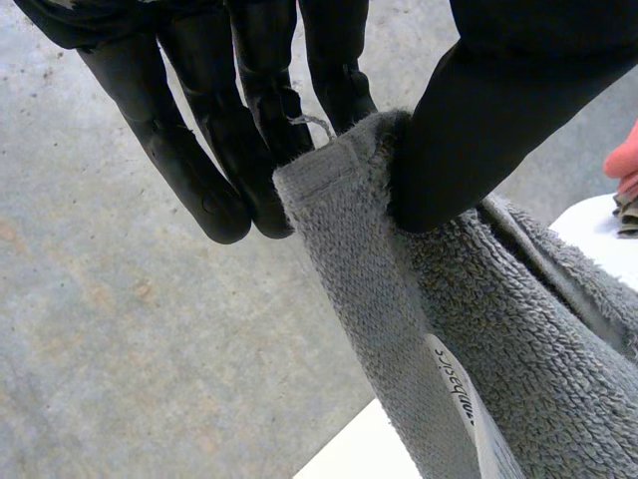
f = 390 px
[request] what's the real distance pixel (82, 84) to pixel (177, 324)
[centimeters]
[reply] 41.6 centimeters
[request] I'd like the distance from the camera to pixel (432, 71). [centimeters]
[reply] 82.8 centimeters
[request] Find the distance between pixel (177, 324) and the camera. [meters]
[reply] 0.639 meters
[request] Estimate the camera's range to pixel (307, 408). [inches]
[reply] 27.3 inches
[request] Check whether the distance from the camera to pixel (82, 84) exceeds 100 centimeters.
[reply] no
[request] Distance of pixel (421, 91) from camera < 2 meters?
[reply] yes
